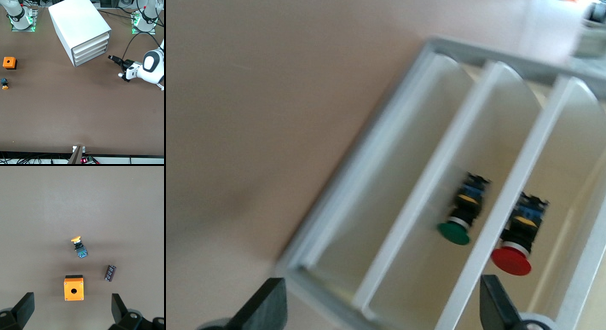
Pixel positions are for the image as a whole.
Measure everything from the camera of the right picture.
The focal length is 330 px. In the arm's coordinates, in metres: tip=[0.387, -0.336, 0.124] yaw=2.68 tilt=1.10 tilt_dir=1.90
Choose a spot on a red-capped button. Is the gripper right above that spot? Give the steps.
Red-capped button: pixel (518, 240)
Going straight down, the gripper lands at: (229, 174)
Offset right in the image: about 0.143 m
Offset up in the image: about -0.112 m
Image right, in the arm's axes = (cos(yaw), sin(yaw)) = (cos(2.68), sin(2.68)) = (-0.895, 0.445)
Image up, in the arm's axes = (-sin(yaw), cos(yaw)) = (-0.445, -0.895)
Move = offset right * image right + offset up * image up = 0.143 * (-0.895, 0.445) + (-0.112) * (-0.445, -0.895) = (-0.078, 0.164) m
New position = tip + move = (0.387, -0.336) + (-0.078, 0.164) = (0.309, -0.172) m
Distance to move = sqrt((-0.078)^2 + 0.164^2) = 0.182 m
Lined up (within 0.02 m)? 0.182 >= 0.02, so no
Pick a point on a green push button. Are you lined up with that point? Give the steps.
Green push button: pixel (472, 206)
Going straight down, the gripper lands at: (229, 174)
Offset right in the image: about 0.167 m
Offset up in the image: about -0.128 m
Image right, in the arm's axes = (cos(yaw), sin(yaw)) = (cos(2.68), sin(2.68)) = (-0.895, 0.445)
Image up, in the arm's axes = (-sin(yaw), cos(yaw)) = (-0.445, -0.895)
Move = offset right * image right + offset up * image up = 0.167 * (-0.895, 0.445) + (-0.128) * (-0.445, -0.895) = (-0.093, 0.189) m
New position = tip + move = (0.387, -0.336) + (-0.093, 0.189) = (0.294, -0.147) m
Distance to move = sqrt((-0.093)^2 + 0.189^2) = 0.211 m
Lined up (within 0.02 m)? 0.211 >= 0.02, so no
